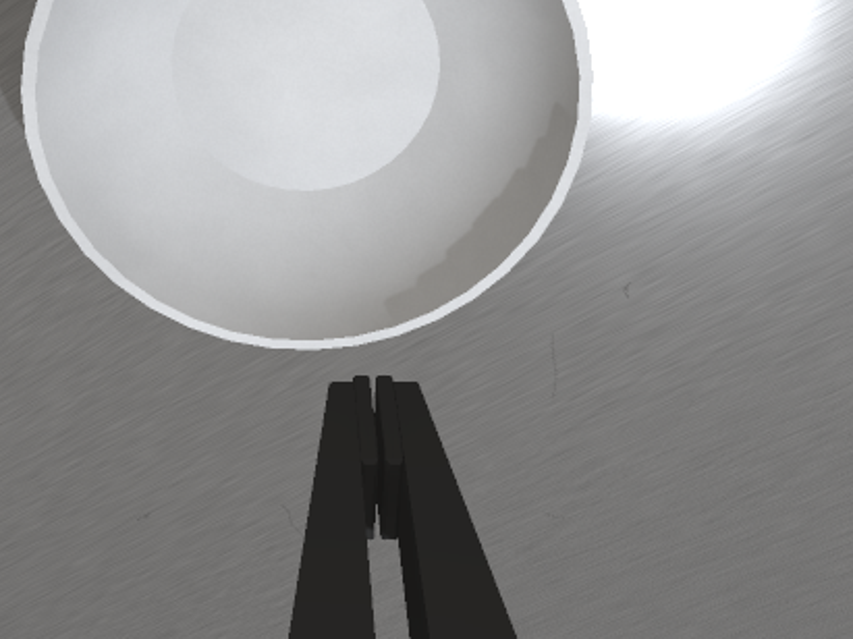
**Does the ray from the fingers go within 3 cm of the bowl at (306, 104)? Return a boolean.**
True

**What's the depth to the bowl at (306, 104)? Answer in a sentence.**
The estimated depth of the bowl at (306, 104) from the camera is 24.8 cm.

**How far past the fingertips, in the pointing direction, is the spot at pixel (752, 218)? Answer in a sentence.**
For the fingertips to be even with the spot at pixel (752, 218), the arm must advance 13.9 cm.

